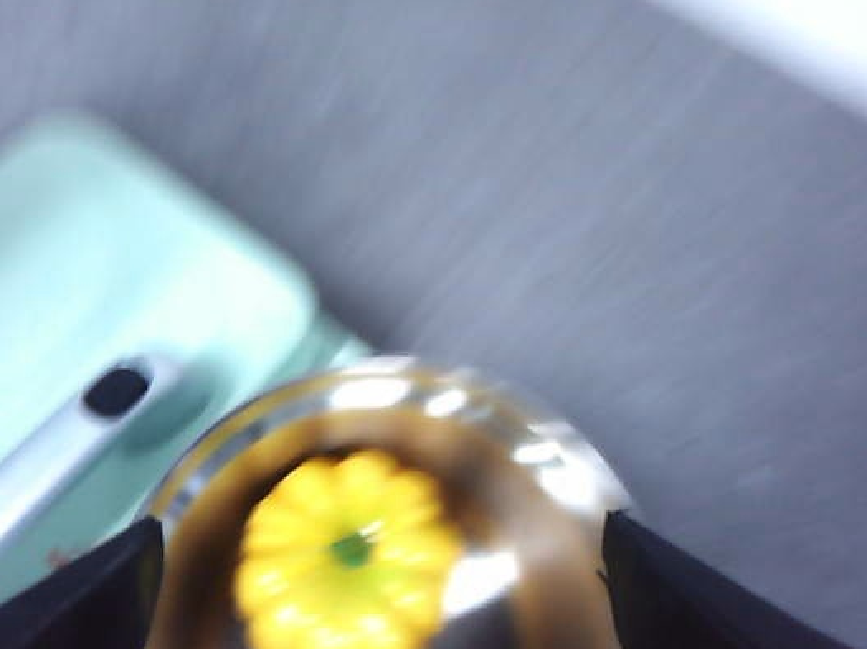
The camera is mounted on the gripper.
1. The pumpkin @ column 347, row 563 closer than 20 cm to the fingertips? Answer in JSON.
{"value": true}
